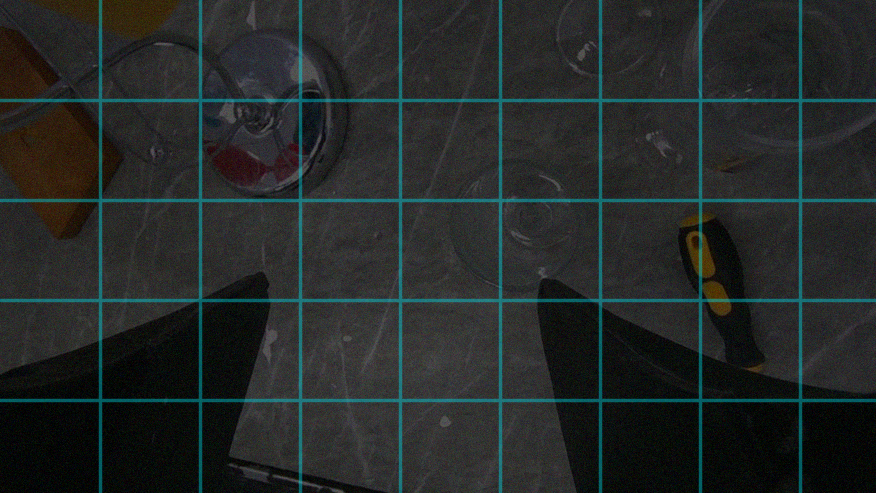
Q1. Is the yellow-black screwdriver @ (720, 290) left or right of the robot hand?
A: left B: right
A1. B

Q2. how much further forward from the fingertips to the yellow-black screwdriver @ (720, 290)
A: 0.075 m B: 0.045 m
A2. A

